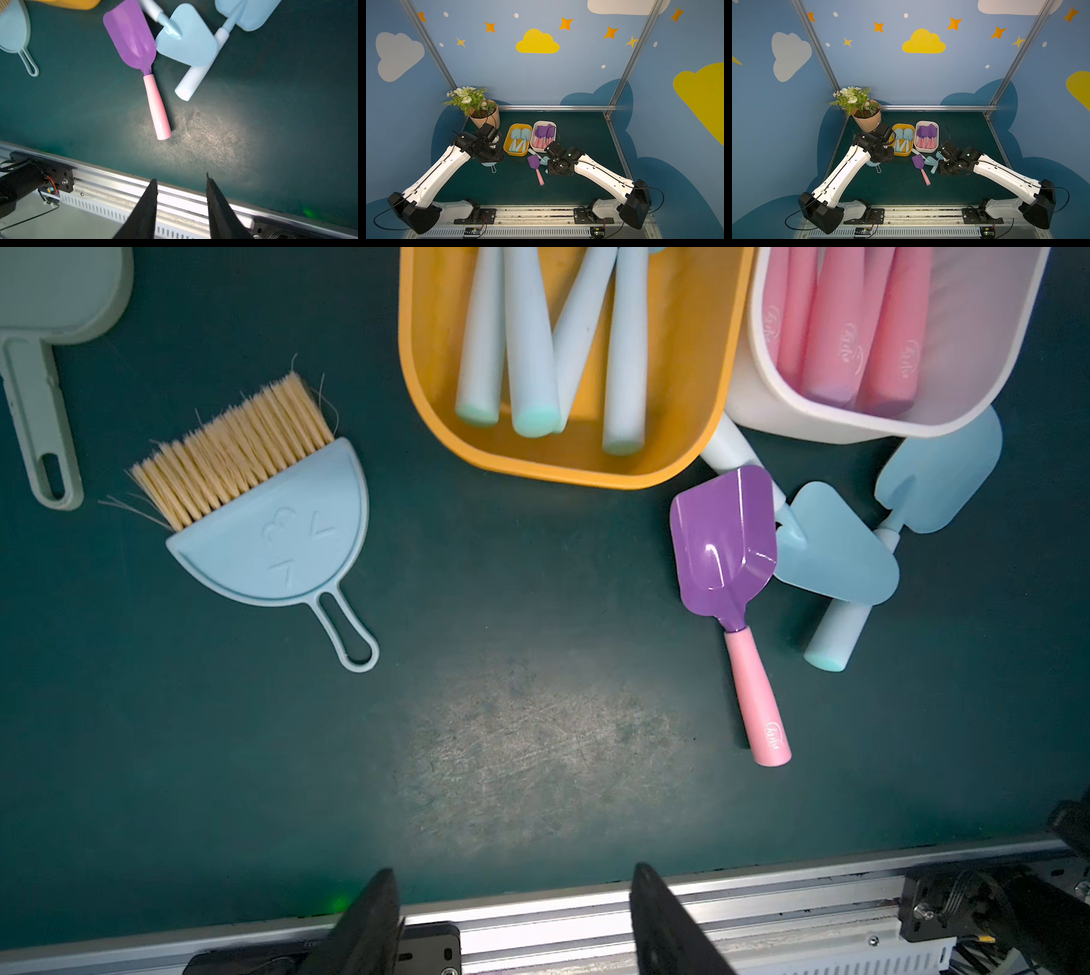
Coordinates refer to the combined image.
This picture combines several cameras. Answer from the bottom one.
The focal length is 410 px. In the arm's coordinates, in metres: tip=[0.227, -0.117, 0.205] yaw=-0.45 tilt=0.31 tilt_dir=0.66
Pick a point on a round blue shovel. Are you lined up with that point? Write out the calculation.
Round blue shovel: at (939, 479)
Spot straight below the gripper: (476, 649)
Error right in the image ≈ 0.336 m
Error up in the image ≈ 0.112 m
Image right, in the arm's axes = (cos(yaw), sin(yaw)) = (cos(-0.45), sin(-0.45)) = (0.900, -0.435)
Image up, in the arm's axes = (-sin(yaw), cos(yaw)) = (0.435, 0.900)
Move = error right × image right + error up × image up = 0.336 × (0.900, -0.435) + 0.112 × (0.435, 0.900) = (0.351, -0.045) m
New position = tip + move = (0.227, -0.117) + (0.351, -0.045) = (0.578, -0.162) m
Distance to move = √(0.351² + (-0.045)²) = 0.354 m
Lined up (within 0.02 m)? 0.354 ≥ 0.02, so no
